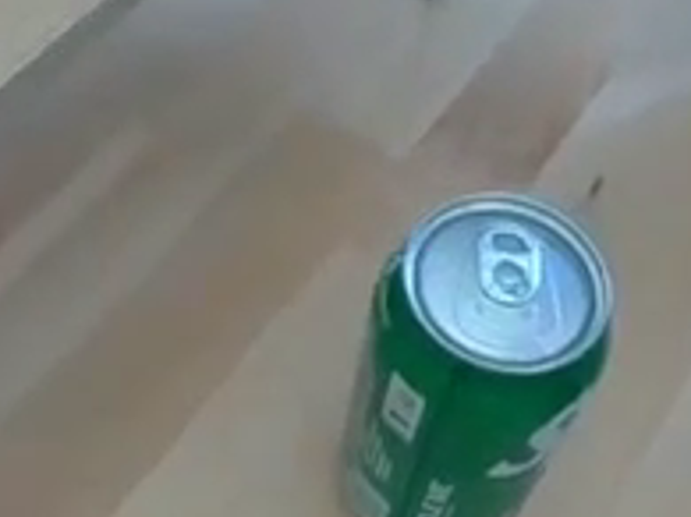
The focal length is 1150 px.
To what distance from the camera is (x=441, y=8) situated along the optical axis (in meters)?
0.52

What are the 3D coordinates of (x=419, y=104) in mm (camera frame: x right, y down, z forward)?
(33, -63, 490)

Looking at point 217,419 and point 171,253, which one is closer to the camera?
point 217,419

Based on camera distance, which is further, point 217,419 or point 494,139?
point 494,139

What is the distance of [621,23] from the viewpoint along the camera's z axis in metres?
0.53

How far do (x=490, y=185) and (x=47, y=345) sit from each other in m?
0.18

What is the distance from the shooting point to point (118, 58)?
1.590 ft

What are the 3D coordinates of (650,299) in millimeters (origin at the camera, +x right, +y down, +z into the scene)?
(122, 16, 447)

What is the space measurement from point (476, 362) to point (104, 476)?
16.0 centimetres

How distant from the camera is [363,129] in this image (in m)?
0.48

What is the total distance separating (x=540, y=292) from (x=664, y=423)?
0.496 ft

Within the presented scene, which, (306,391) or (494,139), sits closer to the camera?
(306,391)

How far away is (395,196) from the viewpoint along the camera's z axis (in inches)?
18.17

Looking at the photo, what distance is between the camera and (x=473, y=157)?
1.564 ft

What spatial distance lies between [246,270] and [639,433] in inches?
6.18

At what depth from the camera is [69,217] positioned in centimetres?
43.9

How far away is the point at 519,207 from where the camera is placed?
1.006 feet
